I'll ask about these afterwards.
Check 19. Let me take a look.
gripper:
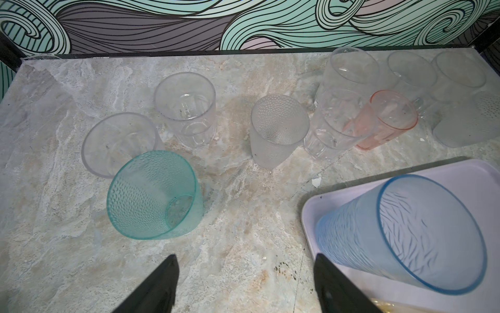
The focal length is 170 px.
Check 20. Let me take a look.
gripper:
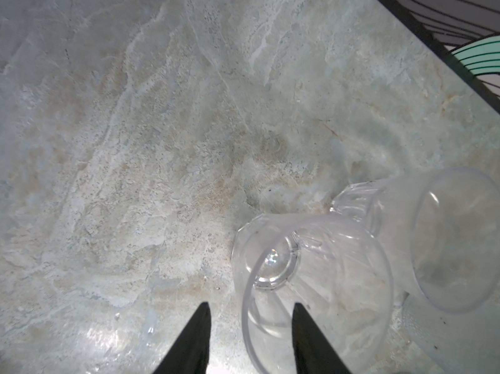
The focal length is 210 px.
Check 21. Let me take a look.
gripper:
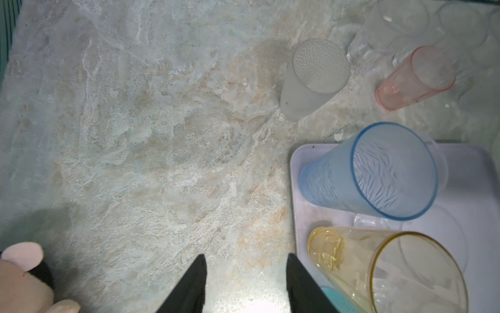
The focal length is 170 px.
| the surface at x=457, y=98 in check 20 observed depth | 248 millimetres. |
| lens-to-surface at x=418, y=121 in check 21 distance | 338 millimetres. |
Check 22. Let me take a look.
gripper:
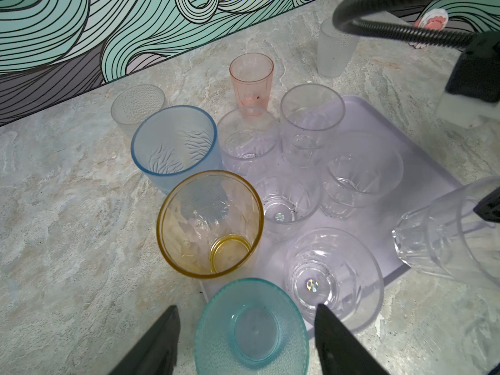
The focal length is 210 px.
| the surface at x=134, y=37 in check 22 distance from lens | 495 millimetres. |
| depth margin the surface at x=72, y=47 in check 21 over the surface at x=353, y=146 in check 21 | 148 millimetres. |
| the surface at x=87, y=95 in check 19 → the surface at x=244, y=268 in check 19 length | 417 millimetres. |
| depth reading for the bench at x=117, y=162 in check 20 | 162 millimetres. |
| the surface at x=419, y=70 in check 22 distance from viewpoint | 441 millimetres. |
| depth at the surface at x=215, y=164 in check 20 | 179 millimetres. |
